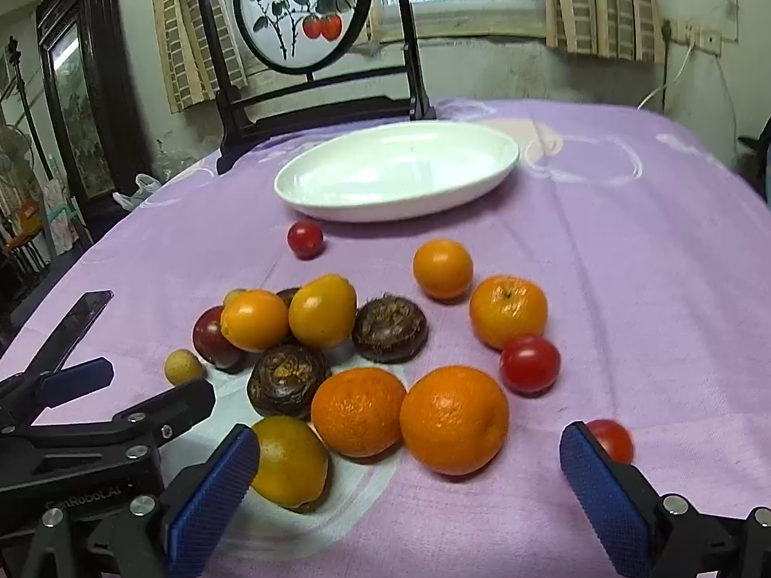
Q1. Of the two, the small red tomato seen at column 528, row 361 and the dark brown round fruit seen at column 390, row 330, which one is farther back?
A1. dark brown round fruit

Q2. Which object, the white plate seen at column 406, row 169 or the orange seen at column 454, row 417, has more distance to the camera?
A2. white plate

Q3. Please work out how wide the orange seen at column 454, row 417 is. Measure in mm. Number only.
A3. 43

